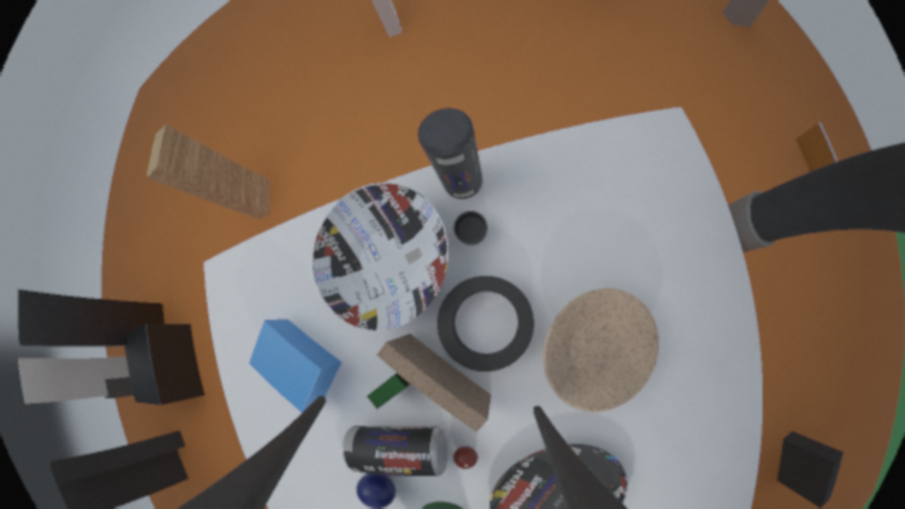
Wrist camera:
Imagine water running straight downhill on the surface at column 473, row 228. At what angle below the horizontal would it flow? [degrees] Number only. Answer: 0
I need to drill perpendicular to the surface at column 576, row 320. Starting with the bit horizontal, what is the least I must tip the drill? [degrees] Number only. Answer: 50
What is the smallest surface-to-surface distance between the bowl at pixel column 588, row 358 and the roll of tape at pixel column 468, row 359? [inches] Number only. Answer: 0.7
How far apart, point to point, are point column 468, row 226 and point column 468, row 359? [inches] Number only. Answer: 6.3
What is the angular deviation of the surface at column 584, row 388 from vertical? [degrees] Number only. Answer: 50
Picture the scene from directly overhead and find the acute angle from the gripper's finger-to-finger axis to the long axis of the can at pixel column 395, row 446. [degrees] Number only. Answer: 10
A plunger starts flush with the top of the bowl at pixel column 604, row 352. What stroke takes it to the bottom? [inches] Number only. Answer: 1.2
